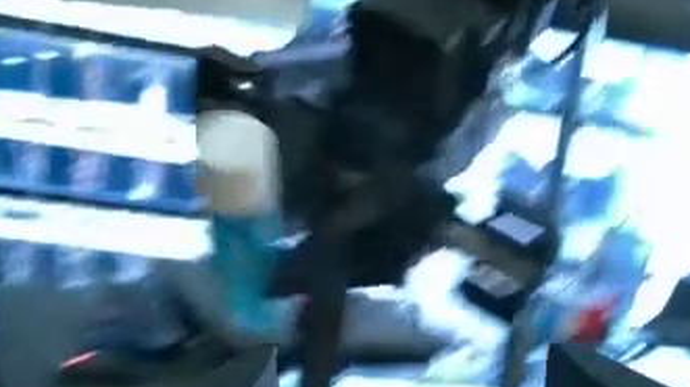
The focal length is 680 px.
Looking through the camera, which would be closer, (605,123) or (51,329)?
(51,329)

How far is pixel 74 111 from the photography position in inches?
141.30

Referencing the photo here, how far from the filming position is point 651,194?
379.6 cm

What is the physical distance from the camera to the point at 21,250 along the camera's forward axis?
3587 mm

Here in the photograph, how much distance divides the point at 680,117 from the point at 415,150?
394.0 centimetres

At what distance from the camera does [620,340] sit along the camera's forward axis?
251.8 centimetres

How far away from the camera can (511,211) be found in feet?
0.93

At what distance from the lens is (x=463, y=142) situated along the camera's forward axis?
1.056 feet

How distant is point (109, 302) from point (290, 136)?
1151 millimetres

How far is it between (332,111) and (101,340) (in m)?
0.93

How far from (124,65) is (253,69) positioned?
11.541 feet

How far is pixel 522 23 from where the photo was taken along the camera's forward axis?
31.8cm

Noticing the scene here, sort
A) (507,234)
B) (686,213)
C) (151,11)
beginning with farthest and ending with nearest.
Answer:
(686,213), (151,11), (507,234)

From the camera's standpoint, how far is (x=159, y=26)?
11.668 feet

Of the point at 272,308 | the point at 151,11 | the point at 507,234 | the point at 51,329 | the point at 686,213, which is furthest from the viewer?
the point at 686,213

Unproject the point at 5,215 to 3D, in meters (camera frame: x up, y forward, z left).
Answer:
(-0.120, 3.586, 1.793)

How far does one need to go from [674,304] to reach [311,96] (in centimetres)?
277.5

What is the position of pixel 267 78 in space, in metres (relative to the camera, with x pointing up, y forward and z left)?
(0.052, 0.311, 0.035)

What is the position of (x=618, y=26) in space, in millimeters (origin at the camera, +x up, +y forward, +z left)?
(870, 3569, -1426)

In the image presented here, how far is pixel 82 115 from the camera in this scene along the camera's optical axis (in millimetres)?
3593

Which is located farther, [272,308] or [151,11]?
[151,11]

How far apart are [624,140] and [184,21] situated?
2.45 metres
